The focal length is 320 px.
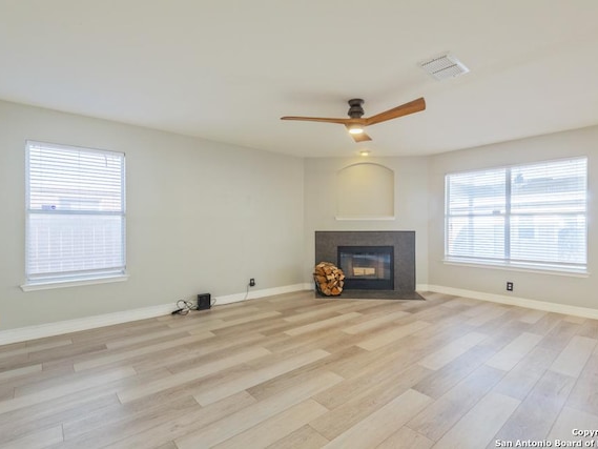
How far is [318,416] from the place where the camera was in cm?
196

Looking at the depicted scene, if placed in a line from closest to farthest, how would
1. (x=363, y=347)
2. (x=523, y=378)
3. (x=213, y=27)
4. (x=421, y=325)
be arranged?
(x=213, y=27)
(x=523, y=378)
(x=363, y=347)
(x=421, y=325)

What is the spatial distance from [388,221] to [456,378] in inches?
134

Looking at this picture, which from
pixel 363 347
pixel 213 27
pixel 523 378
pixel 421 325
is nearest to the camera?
pixel 213 27

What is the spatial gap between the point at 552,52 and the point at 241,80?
2.34 m

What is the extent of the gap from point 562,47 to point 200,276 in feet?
14.6

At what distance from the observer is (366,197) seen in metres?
5.78

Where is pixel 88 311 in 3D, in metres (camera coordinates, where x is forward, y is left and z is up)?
(3.68, 2.37, -0.99)

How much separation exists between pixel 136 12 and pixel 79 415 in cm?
246

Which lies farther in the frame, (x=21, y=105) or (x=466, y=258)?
(x=466, y=258)

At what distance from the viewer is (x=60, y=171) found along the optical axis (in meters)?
3.56

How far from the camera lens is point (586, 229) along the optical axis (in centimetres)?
390

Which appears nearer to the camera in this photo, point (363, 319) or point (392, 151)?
point (363, 319)

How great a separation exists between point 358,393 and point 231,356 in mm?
1202

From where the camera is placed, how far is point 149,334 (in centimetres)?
345

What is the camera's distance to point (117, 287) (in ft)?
12.7

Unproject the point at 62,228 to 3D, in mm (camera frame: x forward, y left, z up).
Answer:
(3572, 2587, -45)

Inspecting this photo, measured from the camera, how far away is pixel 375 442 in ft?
5.65

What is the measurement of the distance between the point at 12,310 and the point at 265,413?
9.75 ft

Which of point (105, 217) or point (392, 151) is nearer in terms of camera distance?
point (105, 217)

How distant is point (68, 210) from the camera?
3.59 m

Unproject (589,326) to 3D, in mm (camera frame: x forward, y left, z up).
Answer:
(3529, -3326, -1167)

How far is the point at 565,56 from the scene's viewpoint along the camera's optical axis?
7.36 feet
